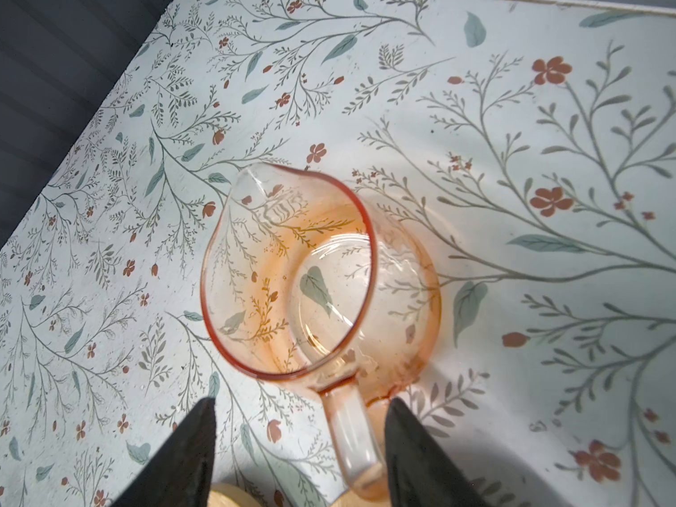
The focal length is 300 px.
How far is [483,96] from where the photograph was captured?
0.195 metres

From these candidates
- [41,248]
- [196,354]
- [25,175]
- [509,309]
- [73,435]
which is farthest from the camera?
[25,175]

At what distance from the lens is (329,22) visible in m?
0.266

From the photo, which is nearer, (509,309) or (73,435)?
(509,309)

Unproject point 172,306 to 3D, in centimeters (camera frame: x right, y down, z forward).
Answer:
(-14.1, 4.2, 24.0)

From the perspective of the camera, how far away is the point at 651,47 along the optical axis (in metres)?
0.170

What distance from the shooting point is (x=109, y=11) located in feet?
1.280

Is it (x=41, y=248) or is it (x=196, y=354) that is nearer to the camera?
(x=196, y=354)

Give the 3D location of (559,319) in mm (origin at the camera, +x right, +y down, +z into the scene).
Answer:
(99, 28, 152)

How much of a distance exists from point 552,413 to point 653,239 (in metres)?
0.083

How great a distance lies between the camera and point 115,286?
10.76 inches

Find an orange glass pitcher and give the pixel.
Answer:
[319,288]

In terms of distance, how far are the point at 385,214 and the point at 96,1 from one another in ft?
1.707

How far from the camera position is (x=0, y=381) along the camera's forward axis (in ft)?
0.991

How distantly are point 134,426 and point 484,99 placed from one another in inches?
12.90

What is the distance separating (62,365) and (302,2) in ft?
1.361

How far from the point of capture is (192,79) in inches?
12.83

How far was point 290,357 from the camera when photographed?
191mm
